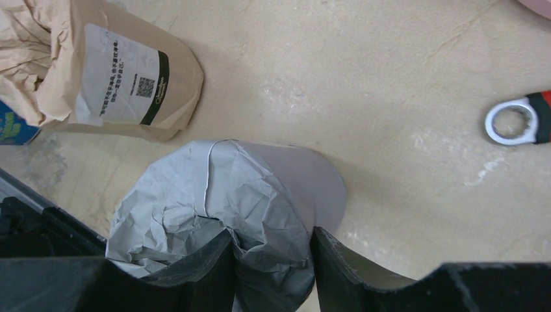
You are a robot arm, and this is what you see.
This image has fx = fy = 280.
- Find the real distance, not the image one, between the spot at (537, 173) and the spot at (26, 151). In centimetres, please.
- 56.5 cm
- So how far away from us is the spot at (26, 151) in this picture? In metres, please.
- 0.387 m
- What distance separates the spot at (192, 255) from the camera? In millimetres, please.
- 96 mm
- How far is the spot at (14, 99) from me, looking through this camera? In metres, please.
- 0.185 m
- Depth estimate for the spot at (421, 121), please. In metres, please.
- 0.214 m
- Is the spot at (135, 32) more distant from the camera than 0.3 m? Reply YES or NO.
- NO
